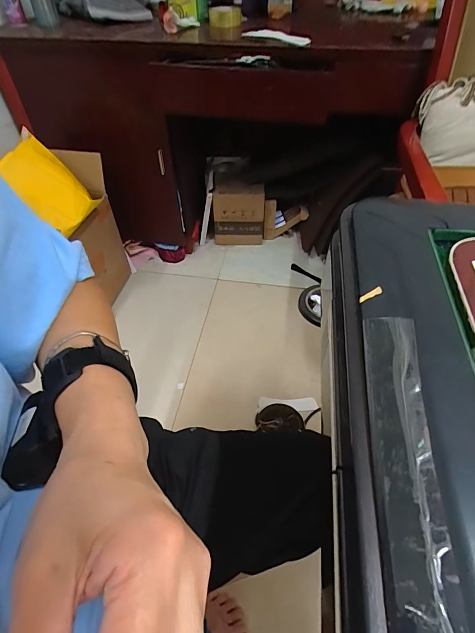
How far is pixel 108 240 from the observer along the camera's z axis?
1281 millimetres

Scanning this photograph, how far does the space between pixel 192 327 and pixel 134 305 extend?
10.28 inches

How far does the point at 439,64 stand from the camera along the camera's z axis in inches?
32.90

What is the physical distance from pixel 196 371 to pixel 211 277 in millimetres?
419

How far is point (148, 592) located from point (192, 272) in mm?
1338

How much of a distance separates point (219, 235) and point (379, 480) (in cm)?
136.6

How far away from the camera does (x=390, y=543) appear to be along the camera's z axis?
171 mm

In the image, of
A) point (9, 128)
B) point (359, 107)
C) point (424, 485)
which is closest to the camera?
point (424, 485)

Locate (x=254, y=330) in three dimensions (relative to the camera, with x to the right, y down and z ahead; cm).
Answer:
(6.2, 5.2, 125.2)

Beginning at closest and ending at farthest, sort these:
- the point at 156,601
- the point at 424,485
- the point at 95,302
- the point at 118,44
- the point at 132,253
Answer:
1. the point at 156,601
2. the point at 424,485
3. the point at 95,302
4. the point at 118,44
5. the point at 132,253

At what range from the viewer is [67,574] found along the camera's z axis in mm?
130

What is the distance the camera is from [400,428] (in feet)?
0.674

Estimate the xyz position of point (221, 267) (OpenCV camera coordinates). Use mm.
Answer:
(-66, -196, 1389)

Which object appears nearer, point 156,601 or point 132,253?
point 156,601

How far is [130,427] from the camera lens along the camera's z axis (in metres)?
0.198

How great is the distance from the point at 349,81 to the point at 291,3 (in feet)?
1.267

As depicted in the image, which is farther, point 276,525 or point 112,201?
point 112,201

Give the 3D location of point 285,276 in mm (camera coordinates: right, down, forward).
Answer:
(192, -159, 1377)

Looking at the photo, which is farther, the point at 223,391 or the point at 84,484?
the point at 223,391

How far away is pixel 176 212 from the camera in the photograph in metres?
1.307

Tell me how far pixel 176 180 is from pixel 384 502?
1198mm

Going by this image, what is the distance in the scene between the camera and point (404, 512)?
0.179 m

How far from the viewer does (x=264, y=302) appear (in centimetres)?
132.3
